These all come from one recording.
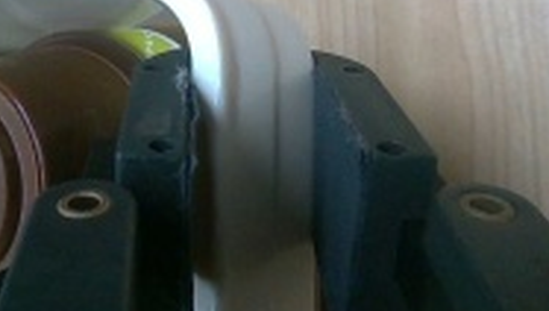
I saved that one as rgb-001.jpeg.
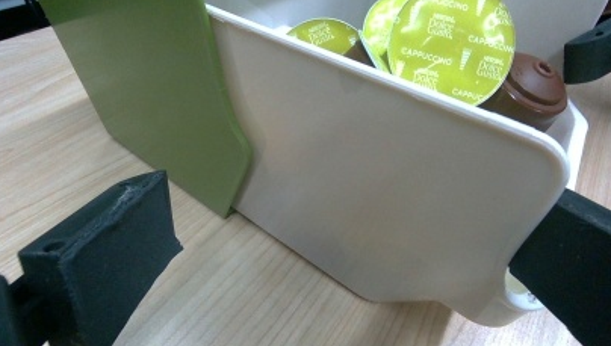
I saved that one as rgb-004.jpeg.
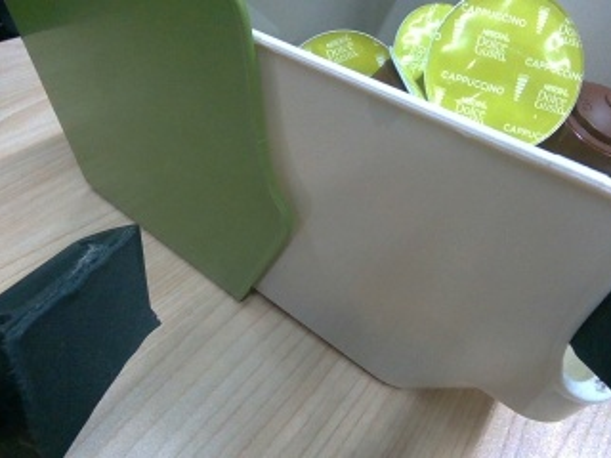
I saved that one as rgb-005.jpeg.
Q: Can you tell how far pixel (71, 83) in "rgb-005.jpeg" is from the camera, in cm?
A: 16.7 cm
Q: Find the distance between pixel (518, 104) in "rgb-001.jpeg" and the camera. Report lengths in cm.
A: 11.6 cm
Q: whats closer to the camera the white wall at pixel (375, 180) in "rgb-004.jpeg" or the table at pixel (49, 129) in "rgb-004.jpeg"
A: the white wall
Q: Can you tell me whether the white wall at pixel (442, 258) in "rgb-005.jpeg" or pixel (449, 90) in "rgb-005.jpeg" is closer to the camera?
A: the white wall at pixel (442, 258) in "rgb-005.jpeg"
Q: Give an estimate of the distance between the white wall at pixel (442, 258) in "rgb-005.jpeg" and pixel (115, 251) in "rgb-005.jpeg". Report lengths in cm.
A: 6.4 cm
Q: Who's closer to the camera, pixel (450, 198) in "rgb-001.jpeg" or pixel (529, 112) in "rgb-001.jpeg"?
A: pixel (450, 198) in "rgb-001.jpeg"
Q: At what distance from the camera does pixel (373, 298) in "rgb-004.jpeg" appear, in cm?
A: 14.8 cm
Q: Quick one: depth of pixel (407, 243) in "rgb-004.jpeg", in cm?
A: 9.9 cm
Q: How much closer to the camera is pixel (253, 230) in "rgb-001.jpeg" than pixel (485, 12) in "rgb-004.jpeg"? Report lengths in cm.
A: 4.3 cm
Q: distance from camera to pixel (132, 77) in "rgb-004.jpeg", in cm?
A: 15.3 cm
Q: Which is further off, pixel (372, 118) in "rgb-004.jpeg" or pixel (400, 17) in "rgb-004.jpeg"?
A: pixel (400, 17) in "rgb-004.jpeg"
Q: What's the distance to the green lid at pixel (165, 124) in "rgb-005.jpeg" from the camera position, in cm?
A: 13.5 cm
